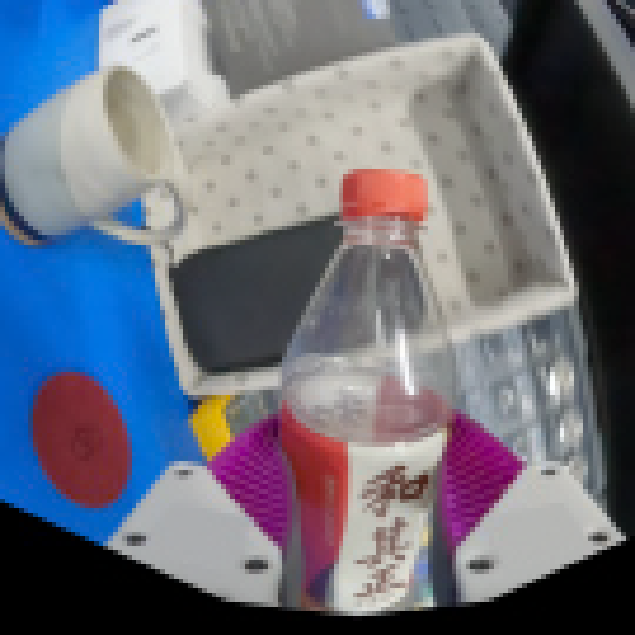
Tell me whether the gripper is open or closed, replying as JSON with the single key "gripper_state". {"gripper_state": "closed around an object"}
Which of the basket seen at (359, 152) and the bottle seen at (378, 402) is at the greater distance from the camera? the basket
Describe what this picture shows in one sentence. A gripper with purple ridged fingers holds a clear plastic bottle with a red cap in front of a spotted fabric basket containing a dark flat object, with a mug and a round red disc on a blue surface to the left.
